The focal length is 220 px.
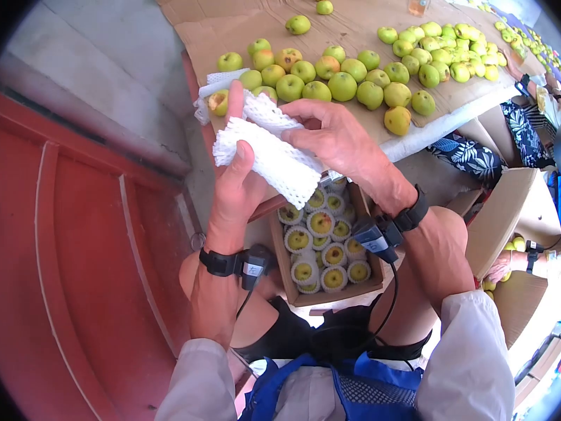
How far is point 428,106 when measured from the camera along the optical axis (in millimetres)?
346

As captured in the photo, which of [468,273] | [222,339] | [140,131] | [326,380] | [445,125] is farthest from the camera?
[140,131]

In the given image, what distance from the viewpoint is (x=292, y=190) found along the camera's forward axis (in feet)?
0.758

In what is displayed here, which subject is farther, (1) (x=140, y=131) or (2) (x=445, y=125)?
(1) (x=140, y=131)

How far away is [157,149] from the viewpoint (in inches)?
27.57

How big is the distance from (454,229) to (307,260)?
430 mm

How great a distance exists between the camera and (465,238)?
259 millimetres

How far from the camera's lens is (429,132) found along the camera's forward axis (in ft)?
1.260

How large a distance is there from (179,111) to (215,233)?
948 mm

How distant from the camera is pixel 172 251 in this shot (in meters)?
0.675

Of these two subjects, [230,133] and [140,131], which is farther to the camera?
[140,131]

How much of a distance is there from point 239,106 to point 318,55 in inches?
16.94

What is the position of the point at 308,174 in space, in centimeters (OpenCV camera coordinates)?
(2.9, -3.8, 22.5)

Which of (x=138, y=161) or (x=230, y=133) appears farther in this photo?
(x=138, y=161)

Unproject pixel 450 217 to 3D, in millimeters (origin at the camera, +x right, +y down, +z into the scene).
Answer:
(275, 9, 268)

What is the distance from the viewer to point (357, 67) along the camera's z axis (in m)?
0.392

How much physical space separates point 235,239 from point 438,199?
820 mm

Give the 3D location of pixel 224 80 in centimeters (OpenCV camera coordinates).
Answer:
(-14.8, -34.5, 48.2)

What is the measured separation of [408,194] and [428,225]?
53mm

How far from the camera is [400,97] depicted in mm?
359

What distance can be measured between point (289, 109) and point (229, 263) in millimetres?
226

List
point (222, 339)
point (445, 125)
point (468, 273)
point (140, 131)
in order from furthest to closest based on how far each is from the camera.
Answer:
point (140, 131)
point (445, 125)
point (222, 339)
point (468, 273)

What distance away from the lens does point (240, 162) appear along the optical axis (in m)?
0.212
